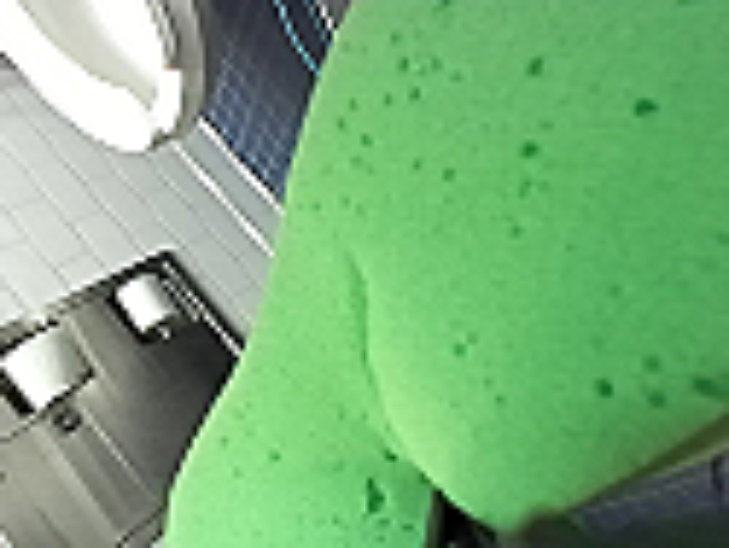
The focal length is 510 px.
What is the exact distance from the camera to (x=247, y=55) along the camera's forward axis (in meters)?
1.041

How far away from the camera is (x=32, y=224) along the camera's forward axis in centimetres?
104.0

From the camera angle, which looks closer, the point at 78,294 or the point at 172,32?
the point at 172,32

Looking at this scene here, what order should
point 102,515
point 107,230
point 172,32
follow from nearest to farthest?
point 172,32, point 102,515, point 107,230

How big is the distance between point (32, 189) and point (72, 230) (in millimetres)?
129

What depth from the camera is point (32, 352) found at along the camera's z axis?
87.3cm

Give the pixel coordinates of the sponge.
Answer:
[562,265]

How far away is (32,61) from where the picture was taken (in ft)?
2.671

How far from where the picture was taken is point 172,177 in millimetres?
1199

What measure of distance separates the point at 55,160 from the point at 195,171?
0.288 m

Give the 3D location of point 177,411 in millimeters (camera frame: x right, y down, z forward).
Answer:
(-343, 253, 949)

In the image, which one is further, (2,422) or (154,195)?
(154,195)

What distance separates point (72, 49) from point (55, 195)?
400mm

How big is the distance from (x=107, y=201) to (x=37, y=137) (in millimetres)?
223

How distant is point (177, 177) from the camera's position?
1.201m

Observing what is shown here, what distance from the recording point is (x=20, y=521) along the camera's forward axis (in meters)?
0.793

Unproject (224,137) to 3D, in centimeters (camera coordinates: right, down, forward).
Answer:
(-32.8, -32.3, 121.5)

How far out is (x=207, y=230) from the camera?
1.148m
